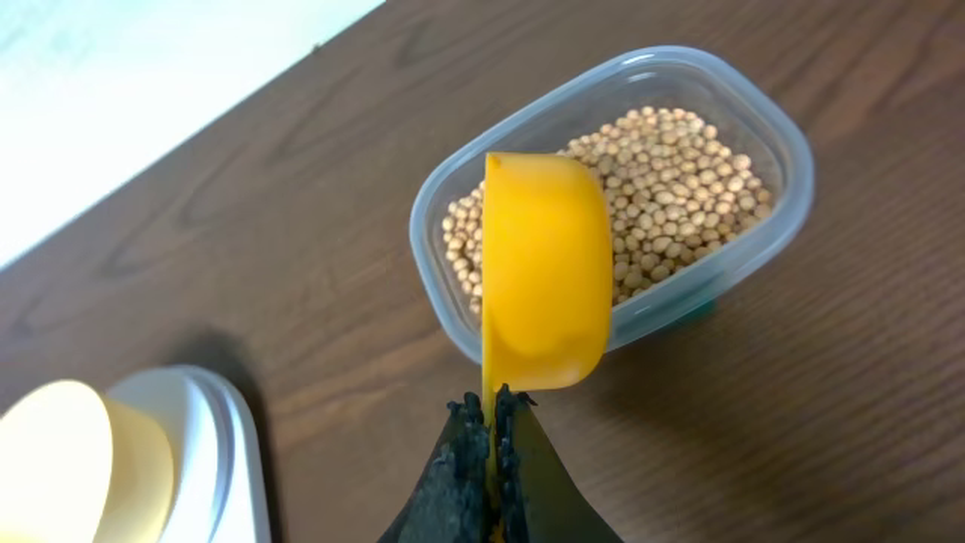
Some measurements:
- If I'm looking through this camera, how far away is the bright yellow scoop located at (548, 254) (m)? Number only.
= 0.108
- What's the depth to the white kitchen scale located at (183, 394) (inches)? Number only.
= 11.5
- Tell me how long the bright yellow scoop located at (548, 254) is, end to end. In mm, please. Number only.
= 57
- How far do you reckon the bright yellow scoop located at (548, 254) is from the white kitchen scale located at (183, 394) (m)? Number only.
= 0.276
